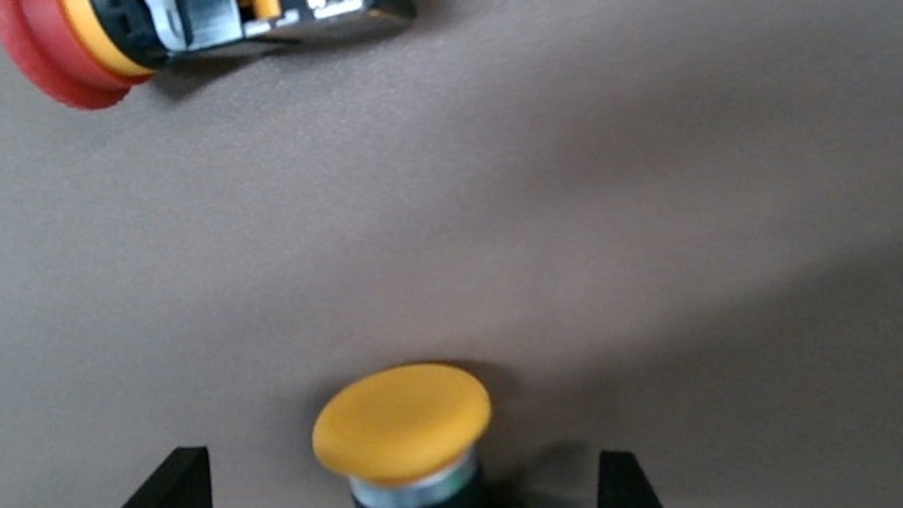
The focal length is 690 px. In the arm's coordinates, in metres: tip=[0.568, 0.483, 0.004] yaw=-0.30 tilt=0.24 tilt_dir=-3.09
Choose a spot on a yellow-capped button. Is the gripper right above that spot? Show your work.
Yellow-capped button: at (402, 429)
Spot straight below the gripper: (412, 471)
Error right in the image ~ 0.005 m
Error up in the image ~ 0.021 m
Image right, in the arm's axes = (cos(yaw), sin(yaw)) = (cos(-0.30), sin(-0.30)) = (0.955, -0.296)
Image up, in the arm's axes = (-sin(yaw), cos(yaw)) = (0.296, 0.955)
Move = error right * image right + error up * image up = 0.005 * (0.955, -0.296) + 0.021 * (0.296, 0.955) = (0.011, 0.019) m
New position = tip + move = (0.568, 0.483) + (0.011, 0.019) = (0.579, 0.502) m
Length of the move = sqrt(0.011**2 + 0.019**2) = 0.022 m
Lined up (within 0.02 m)? 0.022 >= 0.02, so no
